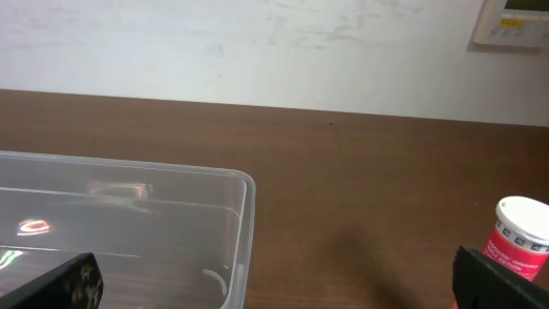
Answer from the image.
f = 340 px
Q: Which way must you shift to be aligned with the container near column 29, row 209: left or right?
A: Left.
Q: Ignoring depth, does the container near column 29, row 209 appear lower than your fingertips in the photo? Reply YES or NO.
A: NO.
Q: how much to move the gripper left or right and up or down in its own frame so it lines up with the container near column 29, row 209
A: Left: 7.9 in / down: 3.8 in.
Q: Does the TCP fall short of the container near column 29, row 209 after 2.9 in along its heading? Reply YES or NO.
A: YES.
